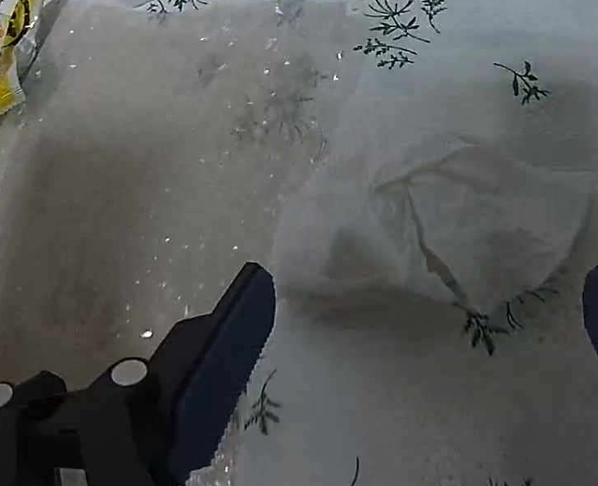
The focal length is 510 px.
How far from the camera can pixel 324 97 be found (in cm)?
19.8

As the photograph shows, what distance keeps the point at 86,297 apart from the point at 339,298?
0.369 feet

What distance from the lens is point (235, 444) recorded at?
0.572ft

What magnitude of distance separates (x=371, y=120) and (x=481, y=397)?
0.362ft

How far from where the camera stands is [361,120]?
0.19 m

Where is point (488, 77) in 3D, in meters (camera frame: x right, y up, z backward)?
(0.073, 0.064, -0.180)

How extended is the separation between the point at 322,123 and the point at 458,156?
5.9 cm

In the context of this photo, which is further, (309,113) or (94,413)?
(309,113)

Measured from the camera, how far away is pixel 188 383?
0.290 feet

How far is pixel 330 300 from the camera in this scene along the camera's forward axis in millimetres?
177

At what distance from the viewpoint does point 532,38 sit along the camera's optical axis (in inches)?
7.00

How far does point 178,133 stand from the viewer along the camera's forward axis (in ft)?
0.70

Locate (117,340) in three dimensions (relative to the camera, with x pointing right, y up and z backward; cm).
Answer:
(-7.6, -4.2, -19.8)

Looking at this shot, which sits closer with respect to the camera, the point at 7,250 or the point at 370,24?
the point at 370,24

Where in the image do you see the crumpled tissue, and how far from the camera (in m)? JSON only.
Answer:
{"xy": [432, 220], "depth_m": 0.159}

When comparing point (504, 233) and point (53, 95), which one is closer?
point (504, 233)

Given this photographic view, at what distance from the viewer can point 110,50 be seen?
24.4 cm

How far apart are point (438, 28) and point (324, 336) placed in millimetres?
132
